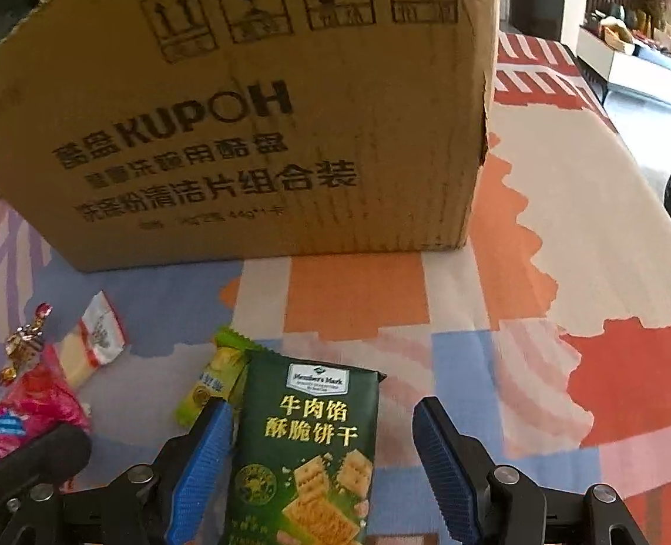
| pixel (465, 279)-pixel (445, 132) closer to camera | pixel (445, 132) |
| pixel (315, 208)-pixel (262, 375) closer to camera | pixel (262, 375) |
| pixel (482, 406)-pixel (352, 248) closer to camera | pixel (482, 406) |
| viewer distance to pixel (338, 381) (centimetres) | 11.7 |
